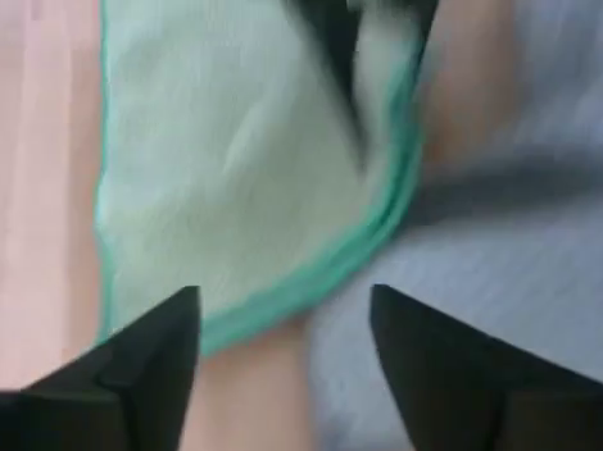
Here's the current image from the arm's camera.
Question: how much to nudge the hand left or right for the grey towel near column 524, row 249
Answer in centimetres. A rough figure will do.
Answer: Right: 9 centimetres.

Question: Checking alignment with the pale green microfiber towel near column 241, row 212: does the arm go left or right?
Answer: Left.

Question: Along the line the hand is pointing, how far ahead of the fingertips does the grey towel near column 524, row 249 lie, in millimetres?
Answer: Approximately 43 millimetres.

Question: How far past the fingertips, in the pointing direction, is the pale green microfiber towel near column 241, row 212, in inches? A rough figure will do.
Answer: Approximately 4 inches.

